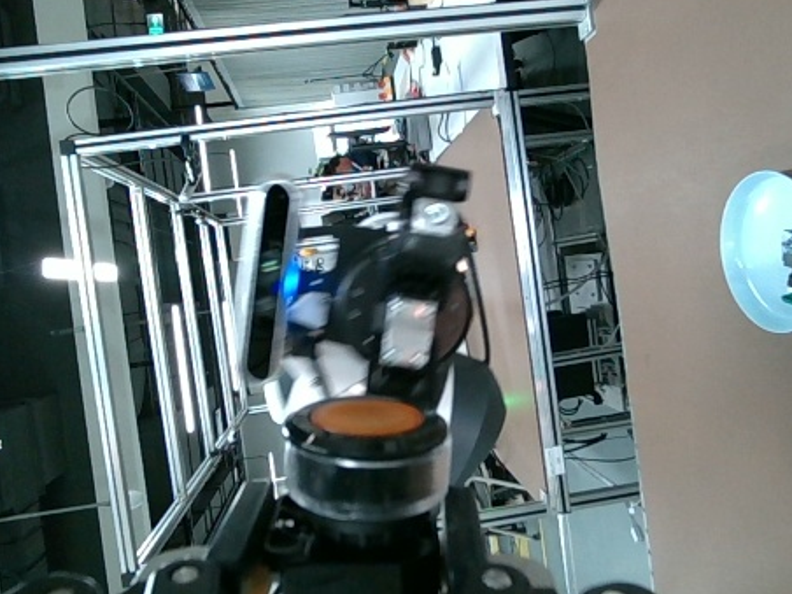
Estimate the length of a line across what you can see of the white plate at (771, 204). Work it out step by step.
Actual size ~ 17.9 cm
Edge pixels: (779, 172), (779, 332)
Apparent size = 332 - 172 = 160 px
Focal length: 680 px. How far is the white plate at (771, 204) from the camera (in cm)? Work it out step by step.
Depth = focal length * actual size / apparent size = 680 * 17.9 / 160 = 76.1 cm
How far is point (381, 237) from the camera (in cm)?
36.8
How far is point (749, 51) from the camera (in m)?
0.78
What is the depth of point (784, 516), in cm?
82.9
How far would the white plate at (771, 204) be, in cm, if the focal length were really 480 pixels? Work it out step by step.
Depth = focal length * actual size / apparent size = 480 * 17.9 / 160 = 53.7 cm
